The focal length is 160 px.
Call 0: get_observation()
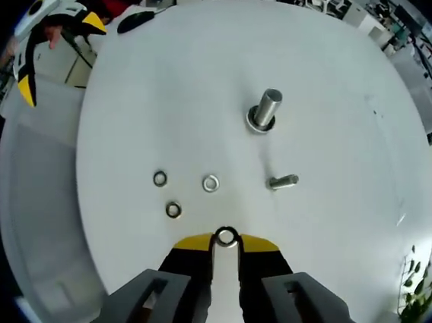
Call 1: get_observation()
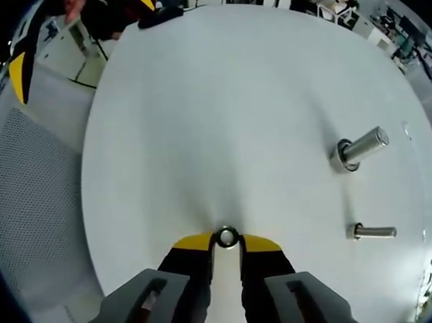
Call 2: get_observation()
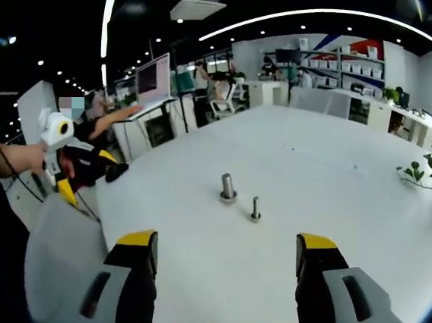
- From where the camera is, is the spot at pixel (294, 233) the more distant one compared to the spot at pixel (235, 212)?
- Nope.
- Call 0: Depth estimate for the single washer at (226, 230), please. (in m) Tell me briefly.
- The depth is 0.118 metres.
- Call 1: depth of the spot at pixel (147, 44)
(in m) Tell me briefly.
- The camera is 0.206 metres from the spot at pixel (147, 44).
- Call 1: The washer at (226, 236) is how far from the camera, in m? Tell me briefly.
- Depth: 0.116 metres.
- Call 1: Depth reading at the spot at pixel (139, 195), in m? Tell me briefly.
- That's 0.128 metres.
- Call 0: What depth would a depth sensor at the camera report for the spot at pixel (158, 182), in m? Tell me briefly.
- The camera is 0.185 metres from the spot at pixel (158, 182).
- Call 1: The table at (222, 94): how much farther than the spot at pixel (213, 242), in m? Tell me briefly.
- by 0.064 metres
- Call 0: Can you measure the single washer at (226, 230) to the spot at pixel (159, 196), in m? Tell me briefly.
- ~0.100 metres
